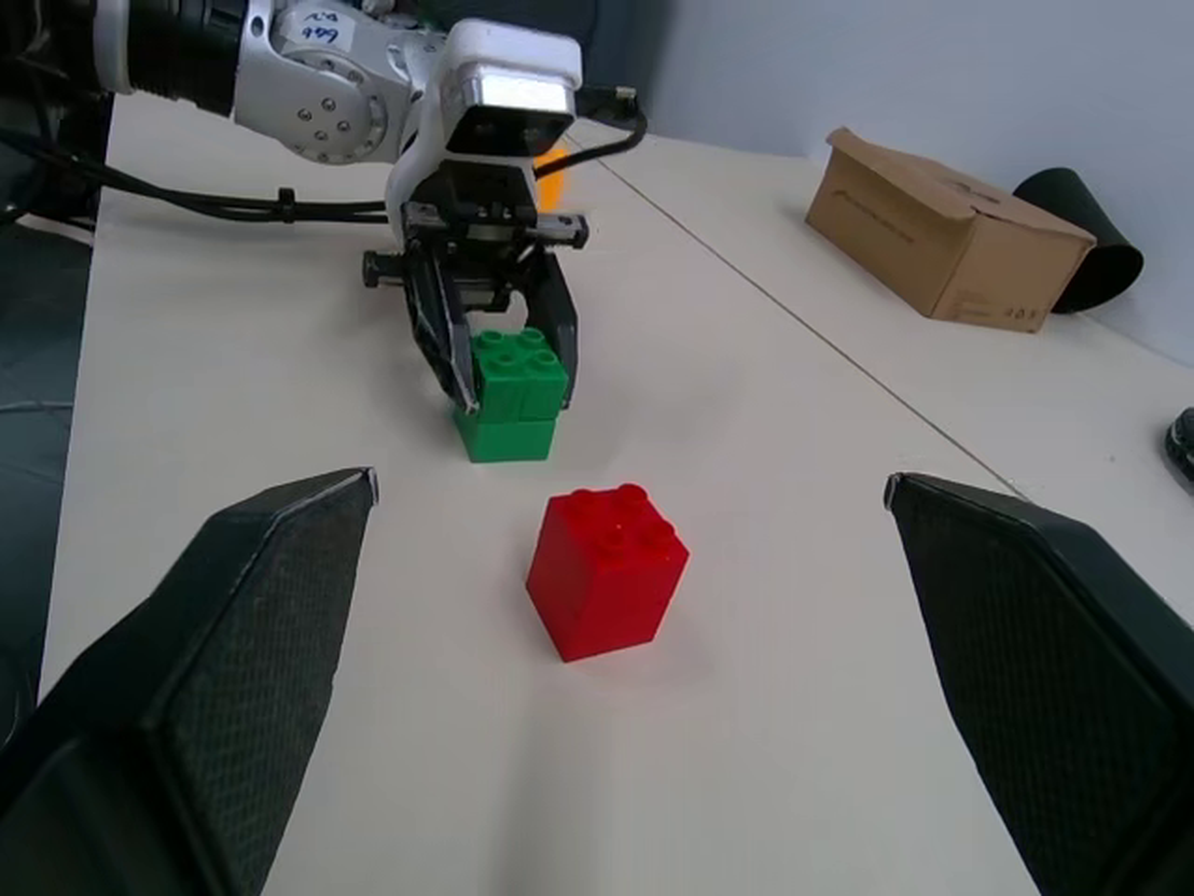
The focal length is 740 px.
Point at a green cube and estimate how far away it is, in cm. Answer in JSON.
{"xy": [519, 372], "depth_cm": 26.7}
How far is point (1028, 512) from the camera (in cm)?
7.7
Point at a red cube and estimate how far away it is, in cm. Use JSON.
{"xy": [607, 564], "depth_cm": 19.6}
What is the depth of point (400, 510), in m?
0.248
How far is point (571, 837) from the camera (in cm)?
17.2
